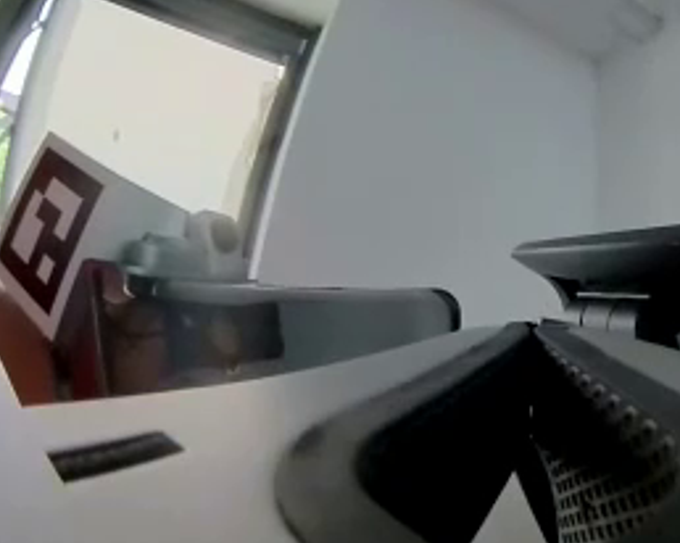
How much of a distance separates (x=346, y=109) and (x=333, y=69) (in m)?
0.112

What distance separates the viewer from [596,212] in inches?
51.09

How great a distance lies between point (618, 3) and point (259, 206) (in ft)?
4.689

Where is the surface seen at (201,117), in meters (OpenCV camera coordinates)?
(-0.484, -0.467, 1.360)

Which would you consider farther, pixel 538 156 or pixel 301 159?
pixel 538 156

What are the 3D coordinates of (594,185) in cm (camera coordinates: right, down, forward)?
(93.9, -27.7, 129.5)

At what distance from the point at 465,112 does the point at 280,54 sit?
0.689m

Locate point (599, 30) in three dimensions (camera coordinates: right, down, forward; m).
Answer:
(0.968, -0.921, 1.134)

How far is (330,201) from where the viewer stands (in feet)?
3.328

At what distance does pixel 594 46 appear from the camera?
123.7cm

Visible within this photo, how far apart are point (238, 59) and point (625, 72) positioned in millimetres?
1527

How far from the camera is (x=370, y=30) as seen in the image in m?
1.016

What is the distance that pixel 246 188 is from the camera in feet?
4.307

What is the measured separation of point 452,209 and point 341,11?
2.102 ft

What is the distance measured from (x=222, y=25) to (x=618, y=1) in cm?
142.0

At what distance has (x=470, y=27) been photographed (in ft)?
3.646

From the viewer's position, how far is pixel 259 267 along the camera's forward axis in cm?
97.6

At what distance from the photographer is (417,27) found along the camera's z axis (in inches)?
41.53

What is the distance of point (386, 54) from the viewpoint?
1033 millimetres
